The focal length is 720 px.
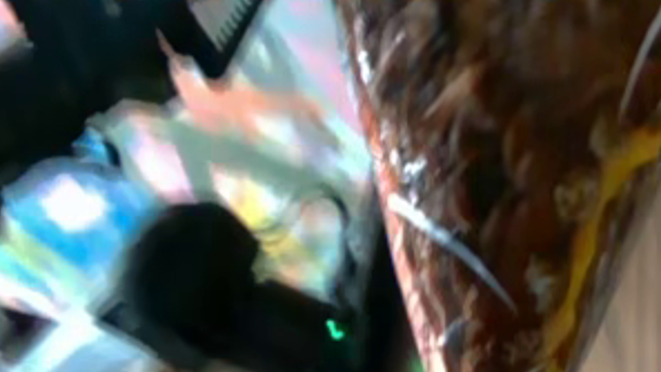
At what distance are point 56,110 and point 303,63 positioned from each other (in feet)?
1.953

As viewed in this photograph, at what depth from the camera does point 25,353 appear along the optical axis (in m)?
0.573

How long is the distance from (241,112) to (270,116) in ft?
0.126

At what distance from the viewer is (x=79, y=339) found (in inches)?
20.36

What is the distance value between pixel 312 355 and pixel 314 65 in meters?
0.561

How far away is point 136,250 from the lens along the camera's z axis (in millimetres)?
443

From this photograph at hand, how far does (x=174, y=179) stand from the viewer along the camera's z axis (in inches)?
43.68

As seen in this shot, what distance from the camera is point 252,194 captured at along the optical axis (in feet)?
3.630

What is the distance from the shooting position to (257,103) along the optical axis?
3.291 feet

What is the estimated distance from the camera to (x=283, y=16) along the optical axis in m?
0.915

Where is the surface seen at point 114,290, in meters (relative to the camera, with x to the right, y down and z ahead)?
(-0.119, 0.059, 0.440)

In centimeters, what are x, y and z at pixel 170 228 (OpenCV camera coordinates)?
(-8.9, 2.4, 44.5)

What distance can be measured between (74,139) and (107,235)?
2.727ft

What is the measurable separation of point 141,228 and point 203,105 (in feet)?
1.910

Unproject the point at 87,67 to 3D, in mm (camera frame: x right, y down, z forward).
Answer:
(-107, -54, 355)

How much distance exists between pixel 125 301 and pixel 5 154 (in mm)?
102

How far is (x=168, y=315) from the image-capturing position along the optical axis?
1.402 feet

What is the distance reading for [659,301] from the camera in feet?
0.790
